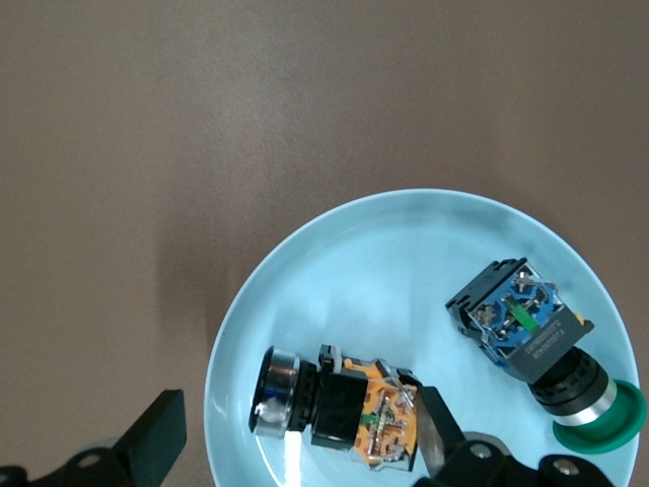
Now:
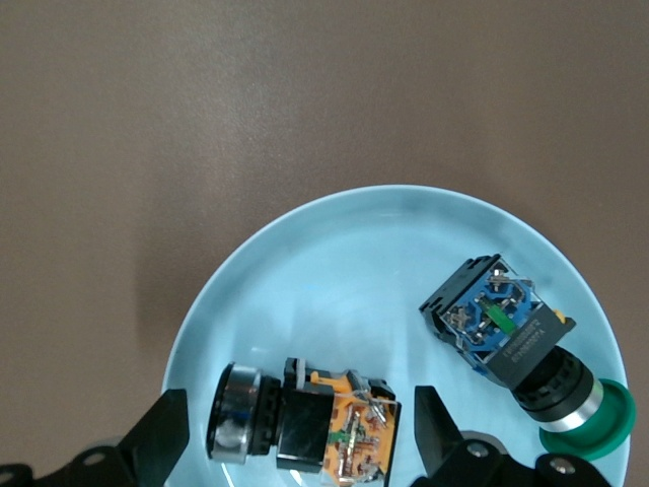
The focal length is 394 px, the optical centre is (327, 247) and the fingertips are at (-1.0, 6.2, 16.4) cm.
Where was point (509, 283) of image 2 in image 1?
[533, 285]
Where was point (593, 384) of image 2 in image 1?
[608, 383]
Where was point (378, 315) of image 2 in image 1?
[406, 309]
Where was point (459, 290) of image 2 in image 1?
[487, 290]
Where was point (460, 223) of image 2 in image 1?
[487, 227]
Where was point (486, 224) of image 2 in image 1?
[512, 229]
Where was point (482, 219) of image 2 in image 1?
[508, 224]
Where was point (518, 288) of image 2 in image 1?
[542, 290]
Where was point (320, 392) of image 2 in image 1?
[355, 377]
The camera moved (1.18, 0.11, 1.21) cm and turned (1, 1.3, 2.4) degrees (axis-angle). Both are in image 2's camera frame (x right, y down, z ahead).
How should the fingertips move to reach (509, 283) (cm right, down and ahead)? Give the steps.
Same point in image 1: (533, 285)
Lens distortion: small
Without the rotation = (533, 285) rotated by (-1, -1.3, -2.4) degrees = (524, 283)
Parallax in x = 524 - 509 = 15 px
Pixels from centre = 524 - 327 = 197 px
Depth = (focal length * move right - pixels from centre * move ahead) / parallax = (394 * 1.18 - 197 * 1.21) / 15 = (464.92 - 238.37) / 15 = 226.55 / 15 = 15.1 cm
Right of the camera = (x - centre x) * depth / focal length = (509 - 327) * 15.1 / 394 = 7.0 cm
Down from the camera = (y - centre y) * depth / focal length = (283 - 247) * 15.1 / 394 = 1.4 cm
Offset = (right, down, depth) - fingertips = (7.0, 1.4, 15.1) - (-1.0, 6.2, 16.4) = (8.0, -4.8, -1.3) cm
Between the fingers? no
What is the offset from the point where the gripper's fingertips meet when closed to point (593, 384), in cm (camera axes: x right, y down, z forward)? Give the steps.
Same point in image 1: (608, 383)
Lens distortion: small
Without the rotation = (608, 383) rotated by (-1, -1.3, -2.4) degrees = (602, 377)
Parallax in x = 602 - 593 = 9 px, too small to triangulate
Depth by eye: about 14.5 cm
Right of the camera = (x - centre x) * depth / focal length = (593 - 327) * 14.5 / 394 = 9.8 cm
Down from the camera = (y - centre y) * depth / focal length = (384 - 247) * 14.5 / 394 = 5.0 cm
Offset = (right, down, depth) - fingertips = (9.8, 5.0, 14.5) - (-1.0, 6.2, 16.4) = (10.8, -1.2, -1.9) cm
Between the fingers? no
